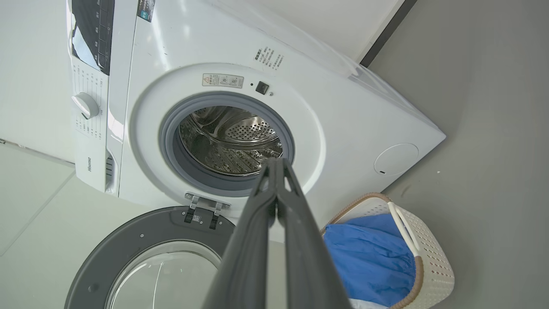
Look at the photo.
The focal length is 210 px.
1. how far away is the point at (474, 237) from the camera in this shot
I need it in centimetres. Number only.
41.2
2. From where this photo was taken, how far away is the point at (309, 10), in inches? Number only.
33.4
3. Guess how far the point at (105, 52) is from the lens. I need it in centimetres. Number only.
38.8
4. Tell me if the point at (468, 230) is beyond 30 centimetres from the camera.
yep
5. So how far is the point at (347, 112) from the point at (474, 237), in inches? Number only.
14.3
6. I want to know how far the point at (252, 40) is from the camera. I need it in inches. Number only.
14.5
